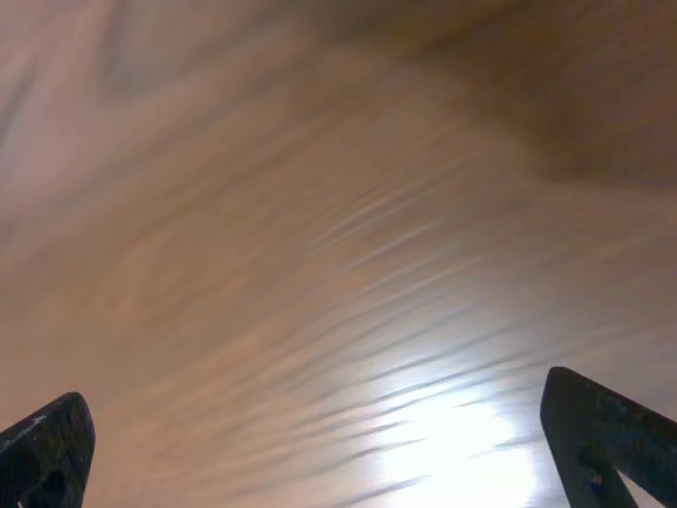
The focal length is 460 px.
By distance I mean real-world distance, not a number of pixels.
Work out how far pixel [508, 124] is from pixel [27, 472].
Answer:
15.0 centimeters.
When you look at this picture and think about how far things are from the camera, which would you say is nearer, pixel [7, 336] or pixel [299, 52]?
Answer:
Pixel [299, 52].
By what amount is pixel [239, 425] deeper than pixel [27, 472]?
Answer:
13.6 centimeters.
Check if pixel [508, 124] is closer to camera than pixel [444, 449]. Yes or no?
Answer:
Yes.
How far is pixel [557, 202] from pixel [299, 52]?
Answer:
10.0 centimeters.
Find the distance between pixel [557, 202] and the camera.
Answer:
14.8 centimeters.
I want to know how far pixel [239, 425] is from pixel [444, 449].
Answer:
9.1 centimeters.
